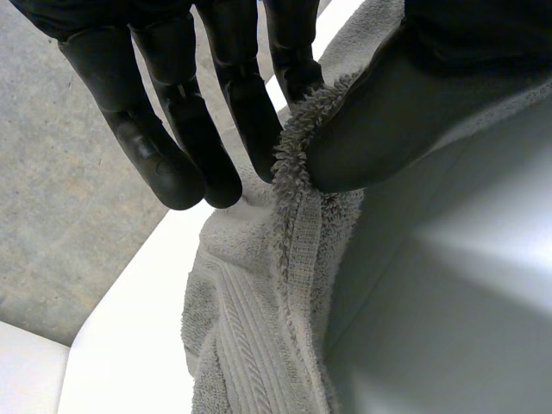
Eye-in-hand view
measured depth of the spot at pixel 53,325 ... 24.6 inches
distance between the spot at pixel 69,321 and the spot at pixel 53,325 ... 1.1 inches
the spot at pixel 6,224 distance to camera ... 22.2 inches
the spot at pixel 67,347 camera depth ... 24.5 inches
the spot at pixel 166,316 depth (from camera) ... 14.8 inches
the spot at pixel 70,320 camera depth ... 25.0 inches
